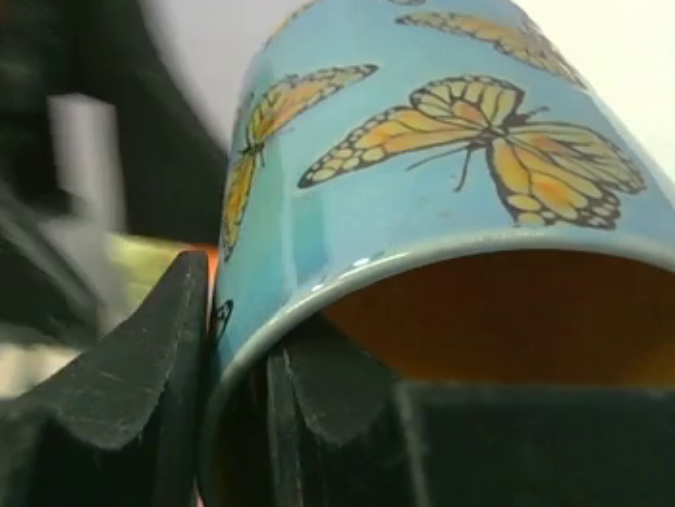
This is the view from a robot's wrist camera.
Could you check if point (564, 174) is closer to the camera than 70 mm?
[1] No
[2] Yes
1

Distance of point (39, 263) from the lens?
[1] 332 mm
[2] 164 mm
2

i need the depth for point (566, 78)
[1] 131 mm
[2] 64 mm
1

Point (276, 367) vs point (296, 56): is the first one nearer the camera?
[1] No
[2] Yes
2

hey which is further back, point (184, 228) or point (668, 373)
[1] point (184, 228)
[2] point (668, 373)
1

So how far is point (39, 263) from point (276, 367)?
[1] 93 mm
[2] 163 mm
1

